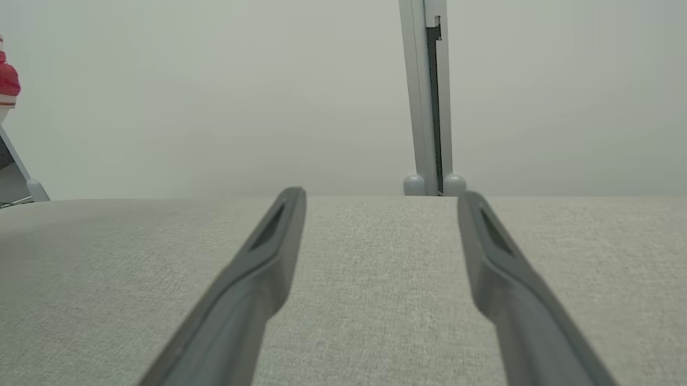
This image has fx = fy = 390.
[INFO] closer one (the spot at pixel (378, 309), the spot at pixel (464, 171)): the spot at pixel (378, 309)
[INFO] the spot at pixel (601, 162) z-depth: 55 centimetres
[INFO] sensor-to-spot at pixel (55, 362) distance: 26 centimetres
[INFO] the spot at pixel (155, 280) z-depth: 32 centimetres
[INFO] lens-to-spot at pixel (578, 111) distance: 52 centimetres
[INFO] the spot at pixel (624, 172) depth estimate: 54 centimetres
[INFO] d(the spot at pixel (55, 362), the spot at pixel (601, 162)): 66 centimetres
